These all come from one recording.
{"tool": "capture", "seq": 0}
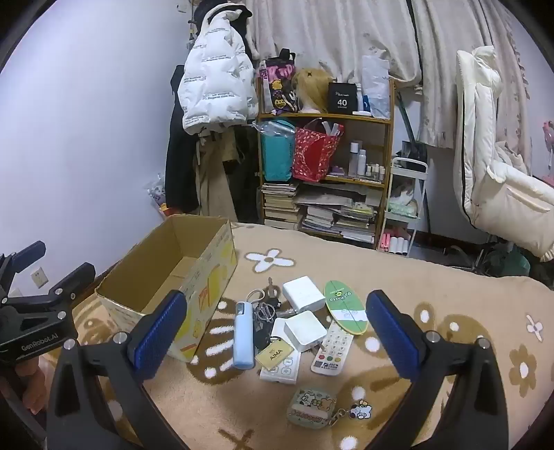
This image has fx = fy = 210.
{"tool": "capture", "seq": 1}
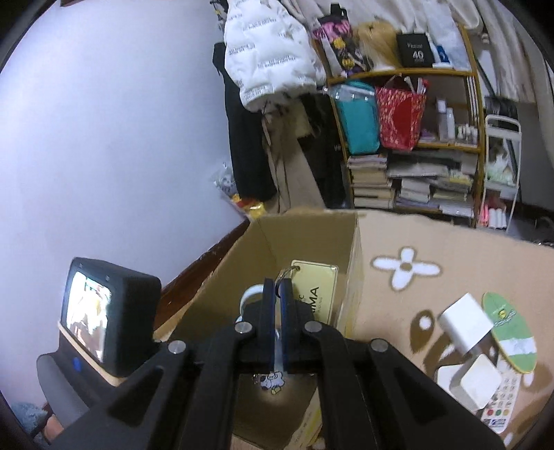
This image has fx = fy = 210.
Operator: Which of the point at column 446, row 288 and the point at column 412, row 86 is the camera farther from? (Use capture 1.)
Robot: point at column 412, row 86
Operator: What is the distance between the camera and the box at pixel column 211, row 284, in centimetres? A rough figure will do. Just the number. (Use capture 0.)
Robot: 33
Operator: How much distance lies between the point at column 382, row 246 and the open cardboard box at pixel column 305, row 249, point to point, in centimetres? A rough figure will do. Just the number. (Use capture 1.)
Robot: 14
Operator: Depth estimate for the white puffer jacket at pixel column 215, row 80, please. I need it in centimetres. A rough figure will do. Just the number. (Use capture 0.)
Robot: 73
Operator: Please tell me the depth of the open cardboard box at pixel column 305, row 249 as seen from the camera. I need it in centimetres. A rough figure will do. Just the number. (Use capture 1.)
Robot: 31
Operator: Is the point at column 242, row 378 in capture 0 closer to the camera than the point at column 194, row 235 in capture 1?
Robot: Yes
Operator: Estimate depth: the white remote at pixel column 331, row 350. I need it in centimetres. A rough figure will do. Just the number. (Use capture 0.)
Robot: 26
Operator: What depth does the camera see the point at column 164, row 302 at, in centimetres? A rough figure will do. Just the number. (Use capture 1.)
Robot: 102
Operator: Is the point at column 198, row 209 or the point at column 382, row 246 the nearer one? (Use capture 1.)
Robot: point at column 382, row 246
